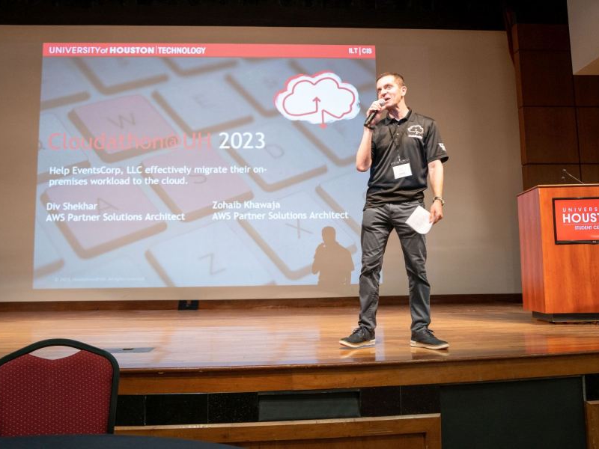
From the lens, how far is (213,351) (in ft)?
7.67

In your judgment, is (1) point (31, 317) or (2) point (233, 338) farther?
(1) point (31, 317)

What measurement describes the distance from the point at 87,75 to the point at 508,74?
4779 millimetres

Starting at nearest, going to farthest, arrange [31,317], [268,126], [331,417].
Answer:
1. [331,417]
2. [31,317]
3. [268,126]

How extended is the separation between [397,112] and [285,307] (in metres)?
3.06

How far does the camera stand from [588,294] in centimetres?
333

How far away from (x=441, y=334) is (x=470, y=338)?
0.28 meters

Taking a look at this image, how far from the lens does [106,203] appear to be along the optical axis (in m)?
4.86

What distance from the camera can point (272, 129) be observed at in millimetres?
5067

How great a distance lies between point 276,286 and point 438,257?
1844mm

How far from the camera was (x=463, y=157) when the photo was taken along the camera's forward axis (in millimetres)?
5415

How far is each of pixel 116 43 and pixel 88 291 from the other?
2.71 meters

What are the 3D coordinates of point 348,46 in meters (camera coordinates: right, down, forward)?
(0.55, -1.99, 5.24)

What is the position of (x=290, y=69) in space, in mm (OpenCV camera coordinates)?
(-104, -1698, 5140)

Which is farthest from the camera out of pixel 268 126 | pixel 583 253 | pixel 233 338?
pixel 268 126

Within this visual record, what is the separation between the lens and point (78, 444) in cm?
87

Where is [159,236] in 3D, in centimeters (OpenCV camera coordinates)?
(-147, 12, 491)

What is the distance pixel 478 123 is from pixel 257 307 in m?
3.31

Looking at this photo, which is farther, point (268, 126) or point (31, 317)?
point (268, 126)

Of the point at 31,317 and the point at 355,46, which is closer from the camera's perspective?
the point at 31,317

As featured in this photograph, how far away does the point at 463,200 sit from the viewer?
5368 mm

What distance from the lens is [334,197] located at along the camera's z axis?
16.6ft

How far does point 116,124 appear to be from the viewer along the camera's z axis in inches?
196
